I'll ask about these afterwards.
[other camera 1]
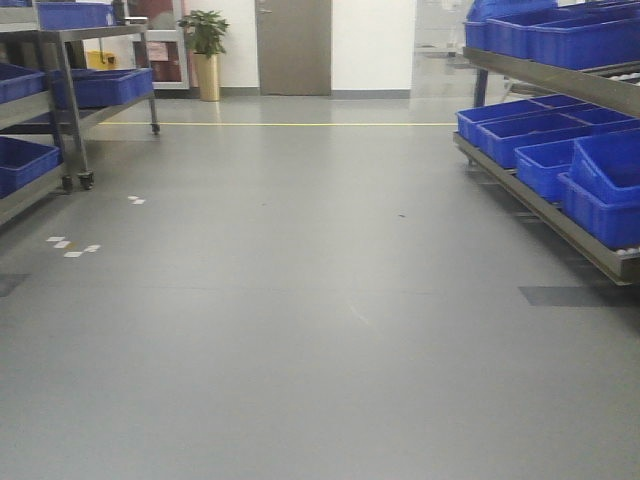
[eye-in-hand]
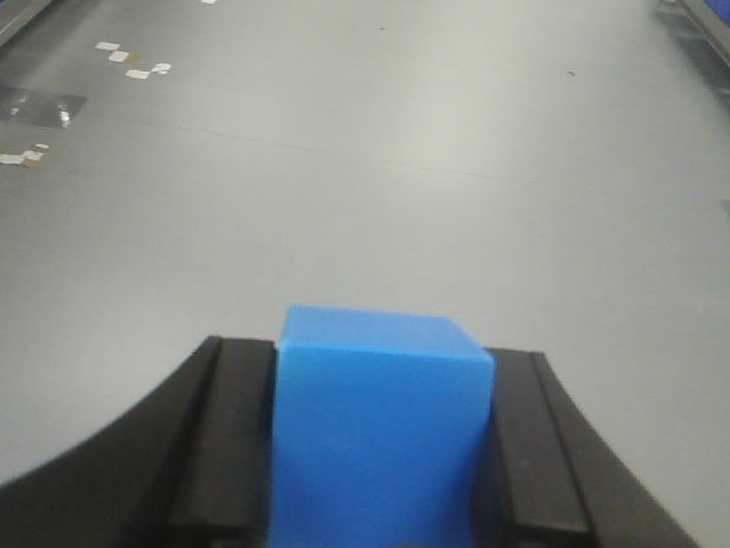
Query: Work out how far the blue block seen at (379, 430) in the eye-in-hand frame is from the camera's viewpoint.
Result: Around 0.10 m
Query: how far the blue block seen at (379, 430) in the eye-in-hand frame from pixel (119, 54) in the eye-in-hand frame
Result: Around 2.36 m
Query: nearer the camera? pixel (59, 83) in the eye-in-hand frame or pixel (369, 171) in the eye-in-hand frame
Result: Pixel (369, 171) in the eye-in-hand frame
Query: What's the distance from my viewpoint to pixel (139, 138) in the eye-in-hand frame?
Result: Around 1.67 m
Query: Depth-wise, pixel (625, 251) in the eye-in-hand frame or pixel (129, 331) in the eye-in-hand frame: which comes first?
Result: Pixel (129, 331) in the eye-in-hand frame
